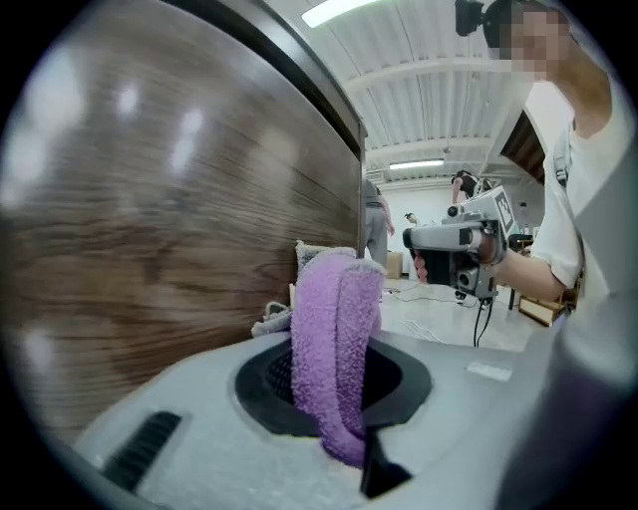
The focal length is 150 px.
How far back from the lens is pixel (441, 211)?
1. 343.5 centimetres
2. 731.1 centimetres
1. 343.5 centimetres
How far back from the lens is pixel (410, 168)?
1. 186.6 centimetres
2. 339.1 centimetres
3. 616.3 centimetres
2. 339.1 centimetres
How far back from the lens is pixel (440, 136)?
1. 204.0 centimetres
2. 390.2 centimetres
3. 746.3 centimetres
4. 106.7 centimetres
1. 204.0 centimetres
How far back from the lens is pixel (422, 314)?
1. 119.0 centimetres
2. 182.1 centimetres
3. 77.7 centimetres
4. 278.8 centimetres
1. 119.0 centimetres
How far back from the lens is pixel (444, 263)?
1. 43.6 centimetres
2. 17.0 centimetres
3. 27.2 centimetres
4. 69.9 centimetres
2. 17.0 centimetres
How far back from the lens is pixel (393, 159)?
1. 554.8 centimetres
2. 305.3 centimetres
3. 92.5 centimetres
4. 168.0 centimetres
2. 305.3 centimetres
